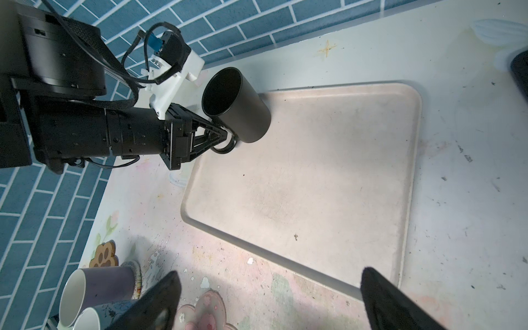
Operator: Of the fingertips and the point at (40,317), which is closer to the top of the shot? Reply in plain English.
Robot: The fingertips are closer to the top edge than the point at (40,317).
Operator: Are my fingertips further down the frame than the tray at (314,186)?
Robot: Yes.
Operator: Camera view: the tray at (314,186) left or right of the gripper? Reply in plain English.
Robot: For the tray at (314,186), it's right.
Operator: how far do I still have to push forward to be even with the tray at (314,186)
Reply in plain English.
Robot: 7.2 inches or so.
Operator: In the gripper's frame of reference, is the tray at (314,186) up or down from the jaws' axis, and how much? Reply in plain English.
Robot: It's 2.3 inches down.
